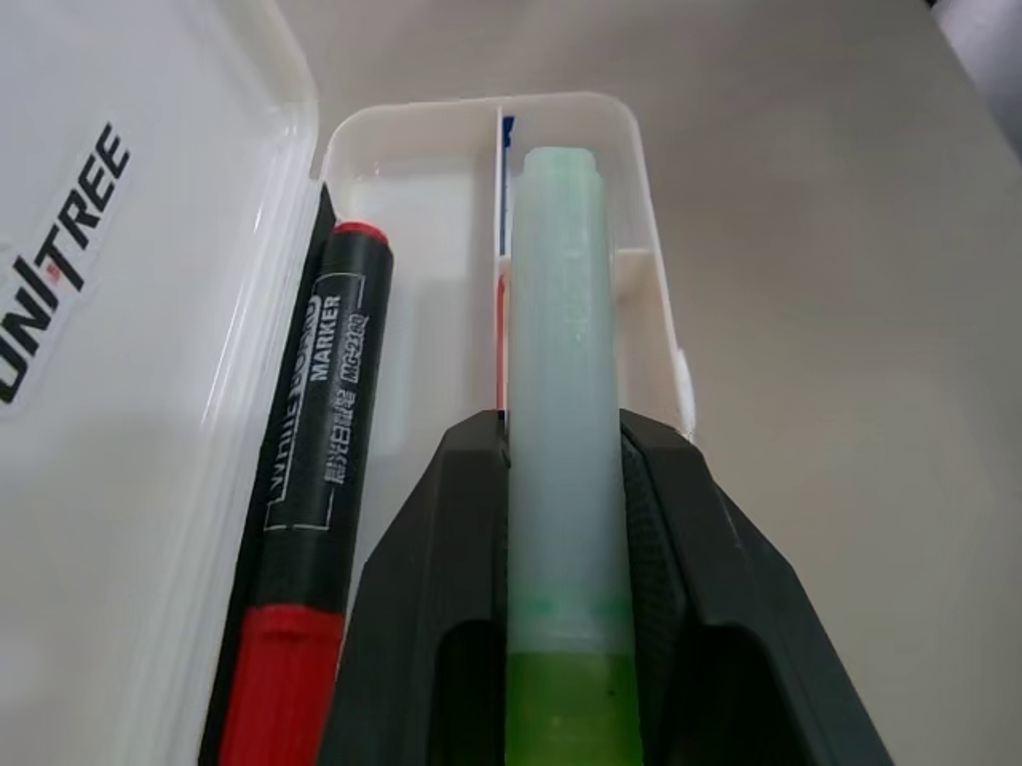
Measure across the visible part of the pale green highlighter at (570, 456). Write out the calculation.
Physical size ~ 1.4 cm
Endpoints: (510, 456), (620, 456)
Size in pixels = 620 - 510 = 110 px
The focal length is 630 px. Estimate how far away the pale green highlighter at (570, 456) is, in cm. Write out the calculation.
Distance from the camera = focal length * physical size / size in pixels = 630 * 1.4 / 110 = 8.0 cm
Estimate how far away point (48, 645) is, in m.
0.090
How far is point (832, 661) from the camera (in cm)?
5.8
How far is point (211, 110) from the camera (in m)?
0.135
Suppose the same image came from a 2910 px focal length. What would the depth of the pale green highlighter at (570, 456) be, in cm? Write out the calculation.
Distance from the camera = focal length * physical size / size in pixels = 2910 * 1.4 / 110 = 37.0 cm
